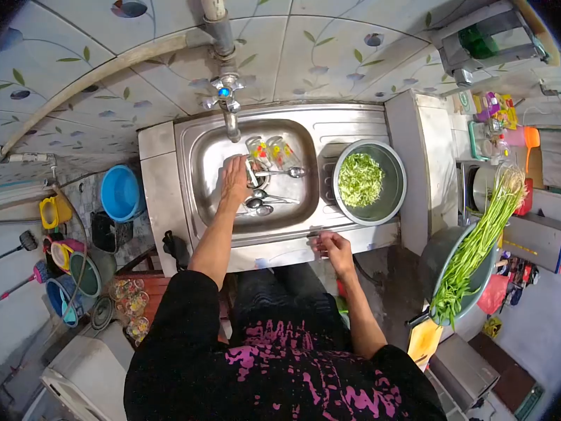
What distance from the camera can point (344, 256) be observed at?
0.520 metres

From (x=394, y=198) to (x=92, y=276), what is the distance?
5.650 feet

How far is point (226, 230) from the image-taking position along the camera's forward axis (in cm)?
47.9

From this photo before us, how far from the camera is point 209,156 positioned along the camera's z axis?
2.215 feet

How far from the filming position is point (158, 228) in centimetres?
59.0

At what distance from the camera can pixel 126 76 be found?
0.813ft

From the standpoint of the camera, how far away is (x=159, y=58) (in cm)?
23.4

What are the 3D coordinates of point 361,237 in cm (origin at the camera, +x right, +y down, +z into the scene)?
(26.8, 8.7, 67.8)

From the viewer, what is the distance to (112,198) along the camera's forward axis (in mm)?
981

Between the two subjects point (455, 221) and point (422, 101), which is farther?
point (455, 221)

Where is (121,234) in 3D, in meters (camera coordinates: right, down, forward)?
(-1.002, 0.142, 1.080)

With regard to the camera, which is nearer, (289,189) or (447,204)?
(447,204)

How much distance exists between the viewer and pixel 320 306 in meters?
0.551

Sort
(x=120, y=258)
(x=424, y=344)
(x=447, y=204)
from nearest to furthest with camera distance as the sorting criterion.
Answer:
(x=447, y=204) → (x=424, y=344) → (x=120, y=258)

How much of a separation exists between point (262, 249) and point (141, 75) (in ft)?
1.837

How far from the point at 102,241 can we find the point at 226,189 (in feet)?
3.890

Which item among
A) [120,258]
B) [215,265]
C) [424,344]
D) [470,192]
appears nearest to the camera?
[215,265]

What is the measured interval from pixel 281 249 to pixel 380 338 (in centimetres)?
38.8

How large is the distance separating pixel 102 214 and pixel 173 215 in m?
0.917

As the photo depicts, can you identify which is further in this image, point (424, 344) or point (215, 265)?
point (424, 344)

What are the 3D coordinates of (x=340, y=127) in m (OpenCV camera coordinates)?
(0.185, -0.254, 0.609)

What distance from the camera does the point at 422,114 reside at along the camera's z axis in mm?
454

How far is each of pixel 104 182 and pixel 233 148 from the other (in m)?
0.884
